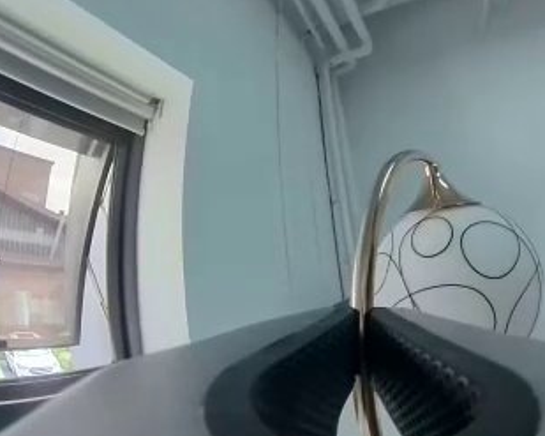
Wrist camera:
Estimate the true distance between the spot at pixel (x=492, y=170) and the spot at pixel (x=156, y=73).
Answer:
190.4 centimeters
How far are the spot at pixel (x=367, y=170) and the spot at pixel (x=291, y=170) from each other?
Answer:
85.3 centimeters
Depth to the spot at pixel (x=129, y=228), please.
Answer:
82.6 centimeters
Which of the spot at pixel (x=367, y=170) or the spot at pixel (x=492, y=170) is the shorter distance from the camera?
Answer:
the spot at pixel (x=492, y=170)
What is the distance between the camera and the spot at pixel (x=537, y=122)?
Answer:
113.9 centimeters
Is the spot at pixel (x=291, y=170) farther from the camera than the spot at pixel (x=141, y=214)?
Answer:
yes
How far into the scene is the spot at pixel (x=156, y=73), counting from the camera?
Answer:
75.1 centimeters
